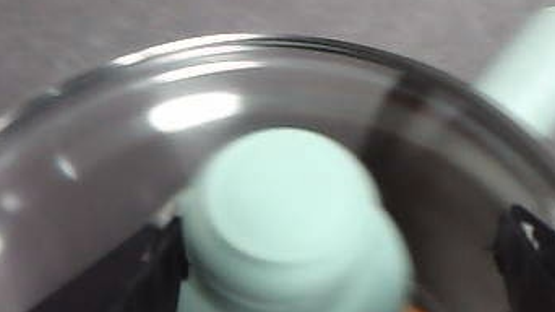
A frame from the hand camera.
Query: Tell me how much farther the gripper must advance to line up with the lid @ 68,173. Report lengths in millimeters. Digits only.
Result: 57
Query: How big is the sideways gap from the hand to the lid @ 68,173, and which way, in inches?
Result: 2.7 left
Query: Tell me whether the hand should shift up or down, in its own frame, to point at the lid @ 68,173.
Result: down
